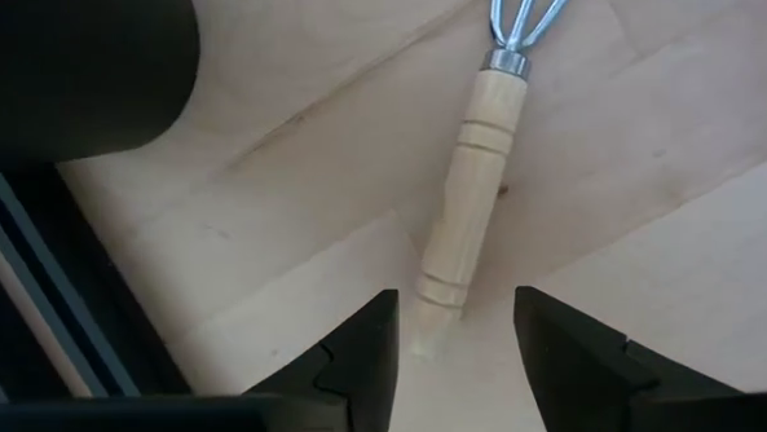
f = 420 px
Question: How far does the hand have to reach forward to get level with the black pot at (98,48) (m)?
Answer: 0.027

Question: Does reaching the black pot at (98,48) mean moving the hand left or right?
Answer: left

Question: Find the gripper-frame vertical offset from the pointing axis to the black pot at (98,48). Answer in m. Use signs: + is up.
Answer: 0.063

